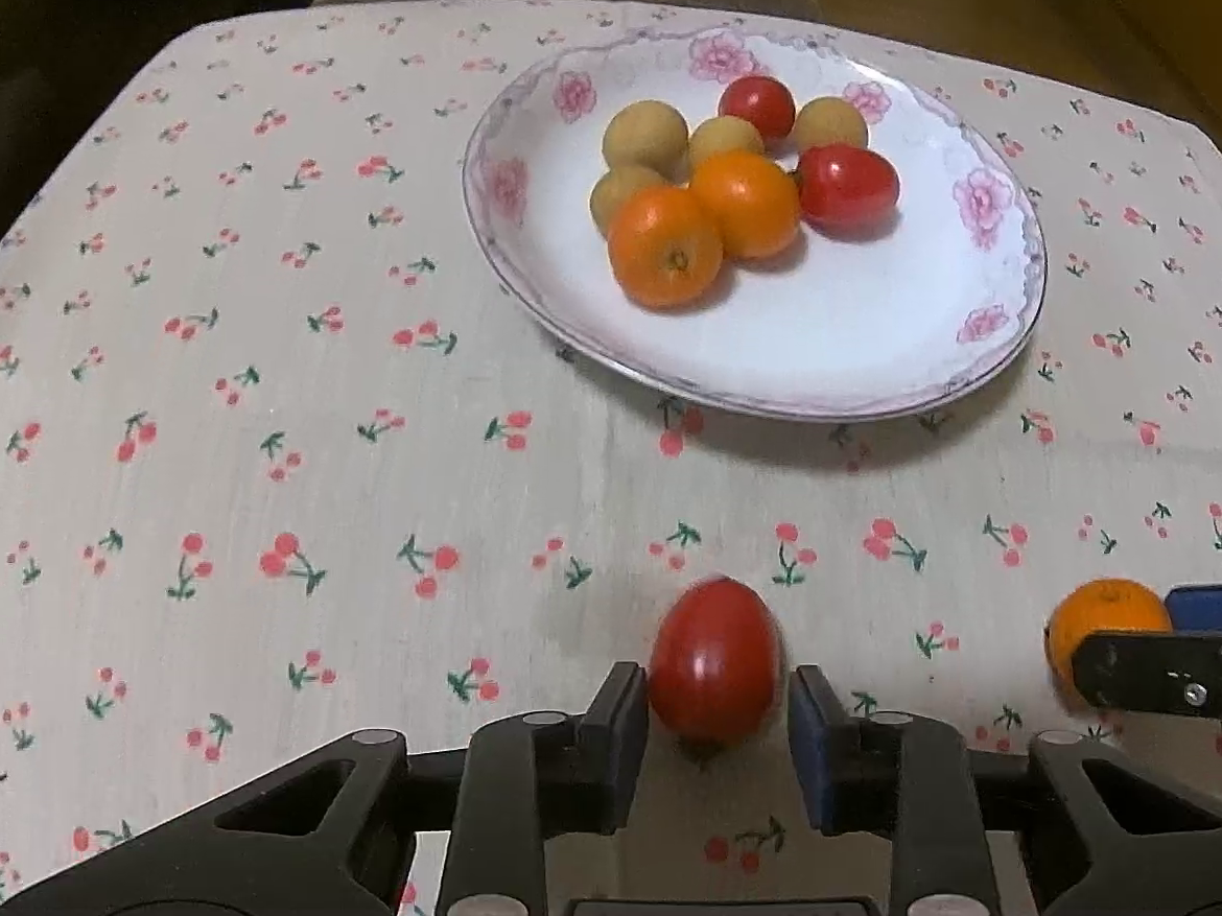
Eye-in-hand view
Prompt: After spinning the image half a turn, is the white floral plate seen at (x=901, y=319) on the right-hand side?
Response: No

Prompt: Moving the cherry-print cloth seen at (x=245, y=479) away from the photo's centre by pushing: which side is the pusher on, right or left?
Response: Right

